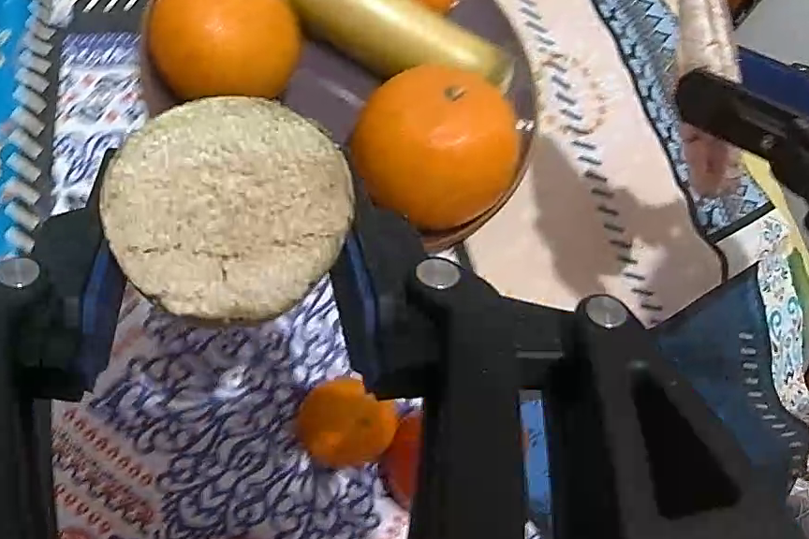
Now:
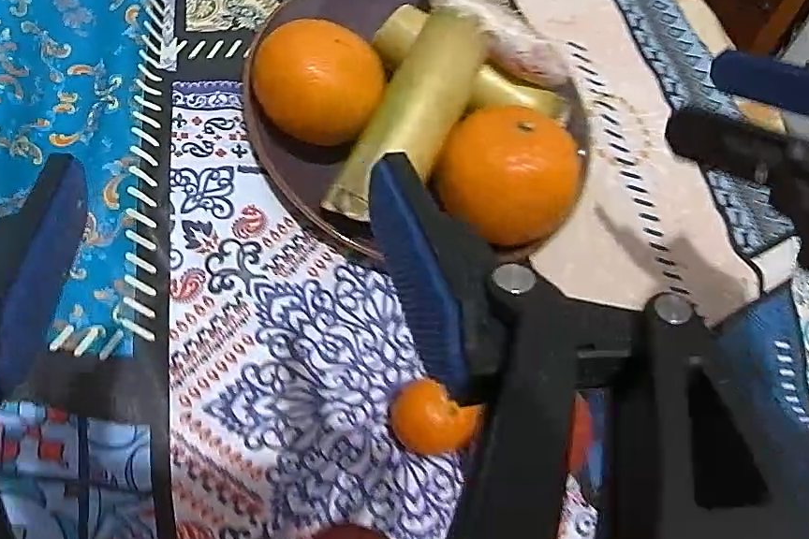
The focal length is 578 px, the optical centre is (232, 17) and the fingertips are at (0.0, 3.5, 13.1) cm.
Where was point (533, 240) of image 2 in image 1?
[466, 221]
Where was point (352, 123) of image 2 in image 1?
[258, 83]
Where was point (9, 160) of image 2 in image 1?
out of view
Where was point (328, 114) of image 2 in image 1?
[228, 73]
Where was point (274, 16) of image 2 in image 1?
out of view
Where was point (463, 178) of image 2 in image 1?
[385, 149]
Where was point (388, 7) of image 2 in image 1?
out of view
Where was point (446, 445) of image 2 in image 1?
[361, 453]
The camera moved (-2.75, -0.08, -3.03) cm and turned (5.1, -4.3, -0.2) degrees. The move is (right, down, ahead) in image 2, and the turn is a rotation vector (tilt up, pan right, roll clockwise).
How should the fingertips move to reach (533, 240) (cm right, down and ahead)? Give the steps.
Match in image 1: (466, 221)
Lens distortion: too large to triangulate
Depth ≈ 22.0 cm
Right of the camera ≈ 13.5 cm
Down from the camera ≈ 10.0 cm
From the fingertips = (right, down, depth) - fingertips = (13.5, 10.0, 22.0) - (0.0, 3.5, 13.1) = (13.5, 6.5, 8.9) cm
Is that point where the fingertips would close? no
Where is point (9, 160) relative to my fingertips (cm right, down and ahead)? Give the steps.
Match in image 1: out of view, so can't triangulate
Depth ≈ 24.3 cm
Right of the camera ≈ -10.1 cm
Down from the camera ≈ 6.5 cm
From the fingertips = (right, down, depth) - fingertips = (-10.1, 6.5, 24.3) - (0.0, 3.5, 13.1) = (-10.1, 3.0, 11.2) cm
Is that point where the fingertips would close? no
